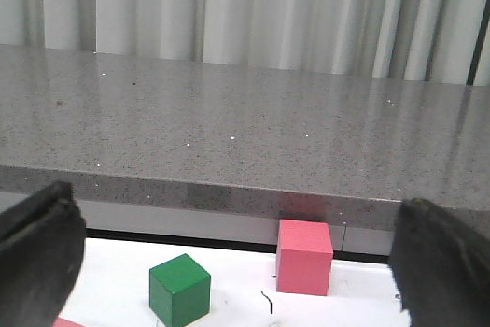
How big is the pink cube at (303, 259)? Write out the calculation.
Physical size ≈ 8.2 cm
Opposite edges: (301, 293), (307, 221)
Size in the image = sqrt((307 - 301)^2 + (293 - 221)^2) = 72 px
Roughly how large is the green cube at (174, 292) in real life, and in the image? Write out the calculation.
Physical size ≈ 7.7 cm
Opposite edges: (149, 307), (209, 274)
Size in the image = sqrt((209 - 149)^2 + (307 - 274)^2) = 68 px
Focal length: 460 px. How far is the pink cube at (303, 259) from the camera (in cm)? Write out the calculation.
Distance from the camera = focal length * physical size / size in the image = 460 * 8.2 / 72 = 52.4 cm
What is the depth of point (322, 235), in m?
0.546
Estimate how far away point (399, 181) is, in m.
0.617
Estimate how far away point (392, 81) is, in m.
1.129
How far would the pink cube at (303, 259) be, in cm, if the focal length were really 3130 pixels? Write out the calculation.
Distance from the camera = focal length * physical size / size in the image = 3130 * 8.2 / 72 = 356.5 cm
